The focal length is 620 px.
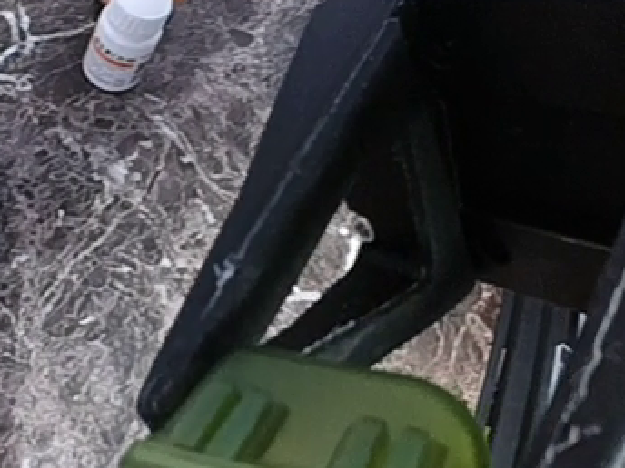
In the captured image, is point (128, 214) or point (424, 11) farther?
point (128, 214)

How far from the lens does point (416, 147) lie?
0.11 m

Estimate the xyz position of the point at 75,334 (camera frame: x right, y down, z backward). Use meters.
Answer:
(-0.103, 0.043, -0.257)

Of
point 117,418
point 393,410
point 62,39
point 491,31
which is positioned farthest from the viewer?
point 62,39

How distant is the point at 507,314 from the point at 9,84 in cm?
33.5

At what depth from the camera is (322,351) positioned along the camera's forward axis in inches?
3.99

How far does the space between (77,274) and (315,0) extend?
27.5 centimetres

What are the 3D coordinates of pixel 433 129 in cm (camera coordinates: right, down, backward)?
(2.2, -1.9, -11.2)

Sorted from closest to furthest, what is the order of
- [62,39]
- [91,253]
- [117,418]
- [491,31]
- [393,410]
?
1. [393,410]
2. [491,31]
3. [117,418]
4. [91,253]
5. [62,39]

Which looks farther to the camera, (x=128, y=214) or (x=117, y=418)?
(x=128, y=214)

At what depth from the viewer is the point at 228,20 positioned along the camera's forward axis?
1.253ft

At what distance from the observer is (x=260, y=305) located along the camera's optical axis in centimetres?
8.5

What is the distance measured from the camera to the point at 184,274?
297mm

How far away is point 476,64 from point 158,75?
0.27 meters

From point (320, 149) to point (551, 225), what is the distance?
5.4cm

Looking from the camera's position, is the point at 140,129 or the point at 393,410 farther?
the point at 140,129

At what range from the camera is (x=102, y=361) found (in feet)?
0.85

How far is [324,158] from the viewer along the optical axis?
89 mm

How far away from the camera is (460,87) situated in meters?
0.11

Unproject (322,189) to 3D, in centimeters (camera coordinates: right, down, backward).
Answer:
(0.1, -0.6, -9.0)

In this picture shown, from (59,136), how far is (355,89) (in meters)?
0.24

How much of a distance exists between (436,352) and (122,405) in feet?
0.61

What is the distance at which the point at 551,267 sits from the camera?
0.12 m
